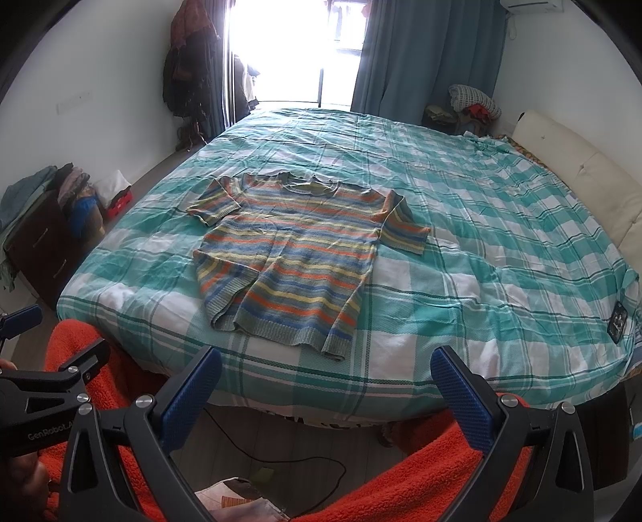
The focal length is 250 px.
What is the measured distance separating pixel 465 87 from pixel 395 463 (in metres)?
2.76

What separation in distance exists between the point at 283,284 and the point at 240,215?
0.25 metres

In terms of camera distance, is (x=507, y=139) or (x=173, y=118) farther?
(x=173, y=118)

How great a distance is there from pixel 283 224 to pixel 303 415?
1.265ft

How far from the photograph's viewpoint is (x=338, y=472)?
0.57m

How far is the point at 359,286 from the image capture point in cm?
39.1

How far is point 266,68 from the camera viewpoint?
2.45 m

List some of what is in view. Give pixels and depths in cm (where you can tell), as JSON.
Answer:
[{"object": "sweater", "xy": [297, 257], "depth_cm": 45.2}, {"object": "black cable", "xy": [286, 461]}]

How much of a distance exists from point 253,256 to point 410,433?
432 millimetres

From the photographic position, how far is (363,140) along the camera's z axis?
3.444 ft

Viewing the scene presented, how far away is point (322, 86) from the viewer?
2391 mm

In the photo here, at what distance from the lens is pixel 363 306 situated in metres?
0.39

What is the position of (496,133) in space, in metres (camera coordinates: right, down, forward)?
(1.659, -1.375, 1.653)

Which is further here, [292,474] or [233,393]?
[292,474]

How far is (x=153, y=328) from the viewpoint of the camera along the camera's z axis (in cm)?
32.3

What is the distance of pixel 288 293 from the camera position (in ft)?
1.27

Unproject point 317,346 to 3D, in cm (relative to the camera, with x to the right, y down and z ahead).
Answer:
(-0.9, 9.6, 32.9)

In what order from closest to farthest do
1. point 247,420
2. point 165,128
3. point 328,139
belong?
point 247,420, point 328,139, point 165,128
